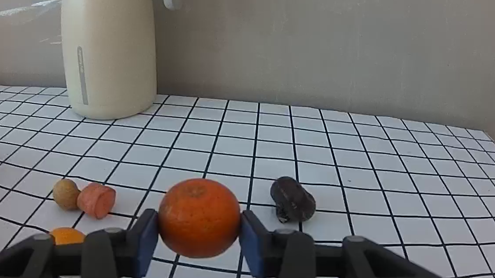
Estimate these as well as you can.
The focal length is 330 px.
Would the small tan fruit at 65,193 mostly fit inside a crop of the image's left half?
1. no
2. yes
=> 2
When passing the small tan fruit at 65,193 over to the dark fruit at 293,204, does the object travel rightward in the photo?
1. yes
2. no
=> 1
